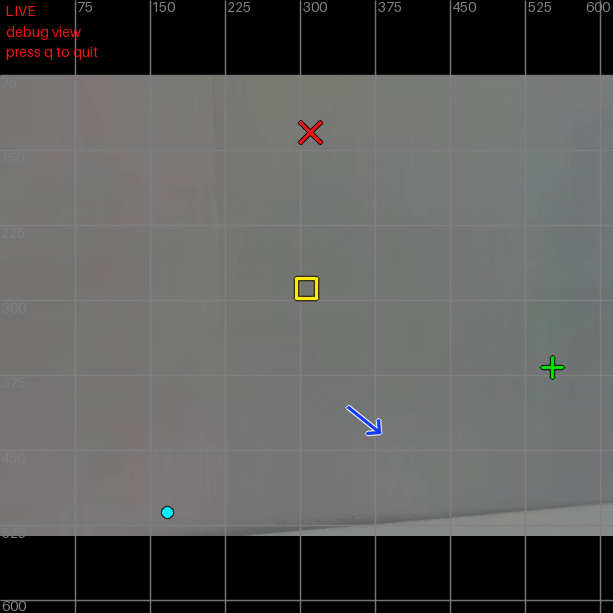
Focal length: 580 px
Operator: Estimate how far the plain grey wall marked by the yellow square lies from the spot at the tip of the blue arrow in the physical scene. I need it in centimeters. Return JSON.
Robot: {"value_cm": 13.9}
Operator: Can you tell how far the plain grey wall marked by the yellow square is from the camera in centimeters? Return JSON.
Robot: {"value_cm": 47.7}
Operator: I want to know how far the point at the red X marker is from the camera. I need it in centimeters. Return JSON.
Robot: {"value_cm": 46.6}
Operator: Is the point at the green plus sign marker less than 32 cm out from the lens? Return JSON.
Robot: {"value": false}
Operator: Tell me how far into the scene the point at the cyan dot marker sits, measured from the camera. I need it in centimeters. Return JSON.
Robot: {"value_cm": 47.5}
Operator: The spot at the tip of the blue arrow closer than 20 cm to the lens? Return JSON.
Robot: {"value": false}
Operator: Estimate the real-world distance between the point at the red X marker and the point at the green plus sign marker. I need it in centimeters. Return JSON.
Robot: {"value_cm": 29.3}
